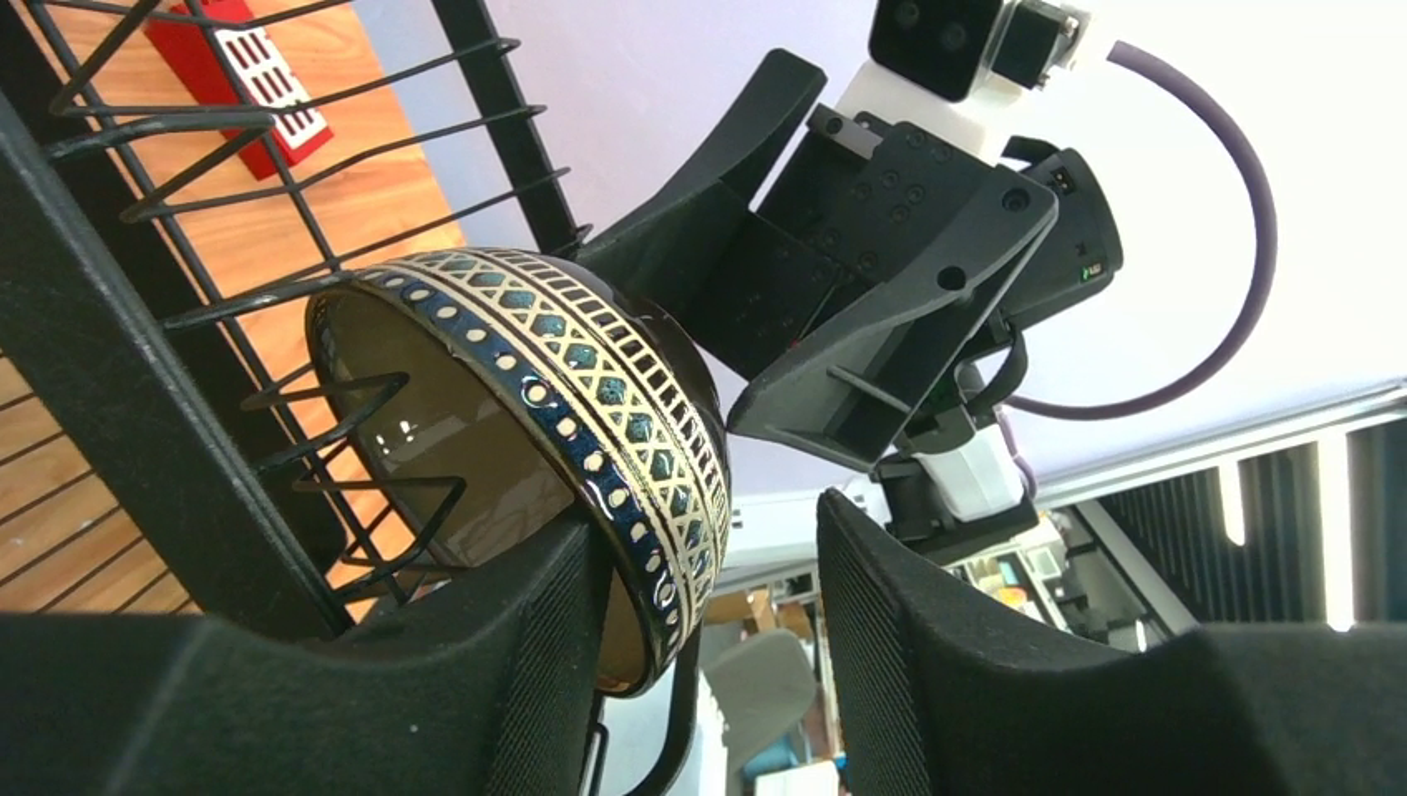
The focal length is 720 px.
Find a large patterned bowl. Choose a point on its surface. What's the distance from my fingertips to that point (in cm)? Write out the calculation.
Where the fingertips would meet: at (713, 494), depth ≈ 14.9 cm
Large patterned bowl: at (555, 405), depth ≈ 12.3 cm
Ahead = object depth - fingertip depth = 12.3 - 14.9 = -2.6 cm
Right of the fingertips ≈ -2.7 cm
Down from the fingertips ≈ -1.8 cm
Distance = sqrt(ahead^2 + right^2 + down^2) = sqrt((-2.6)^2 + (-2.7)^2 + (-1.8)^2) = 4.2 cm
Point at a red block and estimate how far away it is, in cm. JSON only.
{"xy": [266, 75], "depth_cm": 46.0}
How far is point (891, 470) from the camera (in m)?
0.58
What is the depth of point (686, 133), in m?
0.74
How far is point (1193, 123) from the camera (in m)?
0.70
